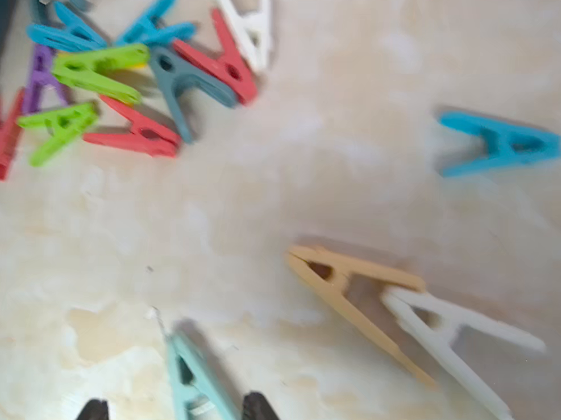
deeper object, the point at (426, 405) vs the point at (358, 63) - The point at (358, 63).
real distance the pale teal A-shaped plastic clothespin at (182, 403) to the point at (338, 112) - 0.163 metres.
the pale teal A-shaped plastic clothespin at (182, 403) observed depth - 0.182 metres.
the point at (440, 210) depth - 0.214 metres.
